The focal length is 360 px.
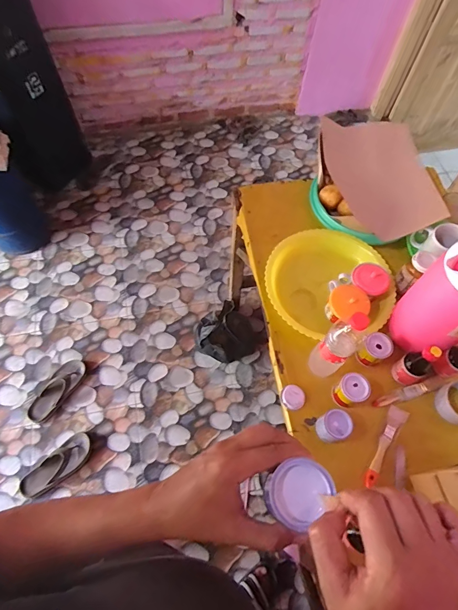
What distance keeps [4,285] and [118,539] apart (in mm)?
1728

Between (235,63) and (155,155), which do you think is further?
(155,155)

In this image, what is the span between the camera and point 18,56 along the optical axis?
4.764ft

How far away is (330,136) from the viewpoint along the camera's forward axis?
100.1cm

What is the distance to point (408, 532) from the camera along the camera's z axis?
9.33 inches

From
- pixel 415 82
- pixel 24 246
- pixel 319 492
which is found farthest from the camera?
pixel 415 82

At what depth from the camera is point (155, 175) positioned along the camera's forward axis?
2041 millimetres

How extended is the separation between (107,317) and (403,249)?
122.6cm

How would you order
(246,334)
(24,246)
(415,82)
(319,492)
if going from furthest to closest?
(415,82) → (24,246) → (246,334) → (319,492)

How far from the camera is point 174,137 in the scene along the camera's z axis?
210.8cm

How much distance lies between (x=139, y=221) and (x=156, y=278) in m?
0.379

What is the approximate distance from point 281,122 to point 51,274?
1.594m

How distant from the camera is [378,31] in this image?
1898 millimetres

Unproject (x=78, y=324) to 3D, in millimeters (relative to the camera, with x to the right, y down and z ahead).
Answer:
(-670, 88, 1612)

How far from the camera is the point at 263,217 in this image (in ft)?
3.097

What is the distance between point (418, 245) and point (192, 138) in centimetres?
159.7

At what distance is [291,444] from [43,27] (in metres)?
1.807

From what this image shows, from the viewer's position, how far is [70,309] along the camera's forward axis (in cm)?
164.0

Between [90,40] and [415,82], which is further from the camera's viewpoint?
[415,82]

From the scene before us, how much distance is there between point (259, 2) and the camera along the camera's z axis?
1.688 m

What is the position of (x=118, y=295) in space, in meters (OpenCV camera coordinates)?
(-0.509, -0.045, 1.668)

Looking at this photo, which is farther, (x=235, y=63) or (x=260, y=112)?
(x=260, y=112)

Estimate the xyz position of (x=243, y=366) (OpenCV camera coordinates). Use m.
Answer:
(0.063, 0.258, 1.527)
